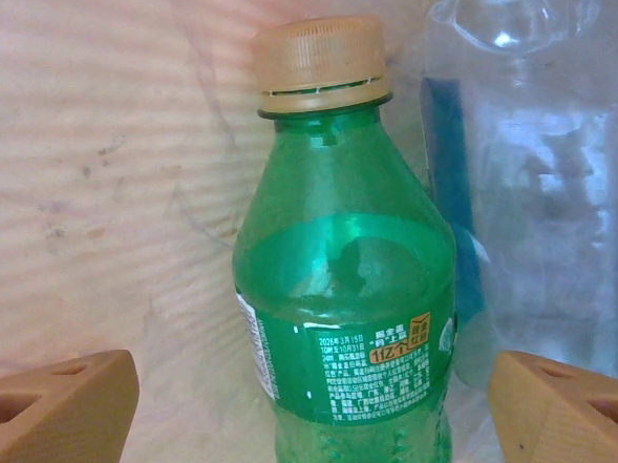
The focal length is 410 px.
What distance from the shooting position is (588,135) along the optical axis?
10.4 cm

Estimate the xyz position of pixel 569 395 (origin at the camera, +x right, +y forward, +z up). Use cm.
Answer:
(4.4, 7.1, -2.8)

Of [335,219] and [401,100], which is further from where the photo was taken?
[401,100]

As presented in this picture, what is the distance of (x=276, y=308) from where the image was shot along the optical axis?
0.098 m

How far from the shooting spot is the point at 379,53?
0.282 ft

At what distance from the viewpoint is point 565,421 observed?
0.068 metres

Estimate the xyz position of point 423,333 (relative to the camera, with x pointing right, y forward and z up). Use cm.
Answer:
(2.7, 9.7, -2.4)

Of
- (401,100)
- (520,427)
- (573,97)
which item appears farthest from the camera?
(401,100)

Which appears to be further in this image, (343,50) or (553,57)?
(553,57)

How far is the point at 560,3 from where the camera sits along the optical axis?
3.94 inches

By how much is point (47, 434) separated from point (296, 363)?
52 millimetres

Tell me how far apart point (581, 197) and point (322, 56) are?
0.258 feet

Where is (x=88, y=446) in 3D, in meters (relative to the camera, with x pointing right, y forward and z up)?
(-0.041, 0.078, -0.040)

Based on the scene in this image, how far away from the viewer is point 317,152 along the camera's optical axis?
9.4 centimetres

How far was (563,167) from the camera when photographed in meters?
0.108

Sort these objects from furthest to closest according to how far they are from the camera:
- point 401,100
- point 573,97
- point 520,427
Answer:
point 401,100, point 573,97, point 520,427

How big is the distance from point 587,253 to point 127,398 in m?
0.122

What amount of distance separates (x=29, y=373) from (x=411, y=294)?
7.9 centimetres

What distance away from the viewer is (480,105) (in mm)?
115

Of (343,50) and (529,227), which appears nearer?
(343,50)

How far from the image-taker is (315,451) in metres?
0.117
